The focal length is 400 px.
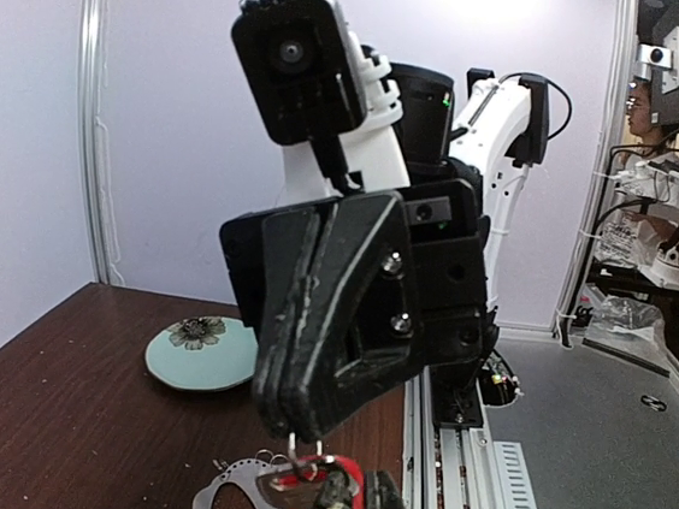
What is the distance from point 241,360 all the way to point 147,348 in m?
0.170

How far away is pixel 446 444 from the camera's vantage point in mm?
461

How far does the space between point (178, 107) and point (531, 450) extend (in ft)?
2.717

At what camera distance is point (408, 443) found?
1.521ft

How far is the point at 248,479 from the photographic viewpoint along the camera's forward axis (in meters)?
0.392

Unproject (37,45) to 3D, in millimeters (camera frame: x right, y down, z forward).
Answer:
(-568, -401, 551)

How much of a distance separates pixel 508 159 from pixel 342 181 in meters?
0.358

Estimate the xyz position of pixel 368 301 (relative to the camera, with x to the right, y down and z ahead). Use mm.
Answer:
(10, 15, 130)

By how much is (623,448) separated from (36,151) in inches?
43.48

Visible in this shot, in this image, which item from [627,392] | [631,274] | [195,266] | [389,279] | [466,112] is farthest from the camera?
[631,274]

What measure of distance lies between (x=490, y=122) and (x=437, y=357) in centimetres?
28.4

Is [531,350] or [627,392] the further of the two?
[531,350]

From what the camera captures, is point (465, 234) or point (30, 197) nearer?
point (465, 234)

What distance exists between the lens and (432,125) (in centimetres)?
20.9

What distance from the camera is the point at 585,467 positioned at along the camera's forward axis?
1.330ft

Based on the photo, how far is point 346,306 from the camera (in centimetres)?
9.9

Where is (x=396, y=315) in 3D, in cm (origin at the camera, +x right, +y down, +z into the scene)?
(1.9, 2.0, 13.0)

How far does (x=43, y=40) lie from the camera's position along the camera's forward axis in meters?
0.561

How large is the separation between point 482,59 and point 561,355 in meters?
0.547

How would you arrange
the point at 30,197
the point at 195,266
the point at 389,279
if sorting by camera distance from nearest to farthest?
the point at 389,279 < the point at 30,197 < the point at 195,266

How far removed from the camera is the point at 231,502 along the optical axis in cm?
36.2

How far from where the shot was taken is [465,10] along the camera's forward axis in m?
0.578
